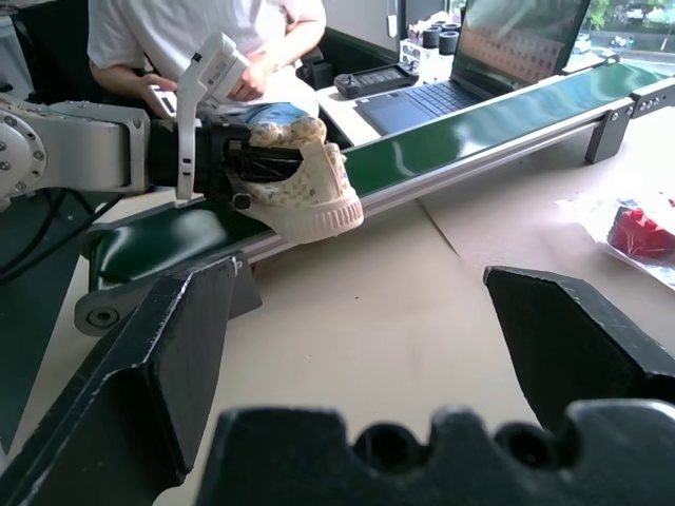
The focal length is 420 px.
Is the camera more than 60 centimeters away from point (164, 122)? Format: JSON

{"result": false}

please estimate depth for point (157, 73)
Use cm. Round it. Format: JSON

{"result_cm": 94}

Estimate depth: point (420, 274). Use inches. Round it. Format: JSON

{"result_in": 14}

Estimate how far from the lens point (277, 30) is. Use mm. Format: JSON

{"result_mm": 937}

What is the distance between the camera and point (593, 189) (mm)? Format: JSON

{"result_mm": 415}

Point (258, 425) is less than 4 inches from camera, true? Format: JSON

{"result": true}

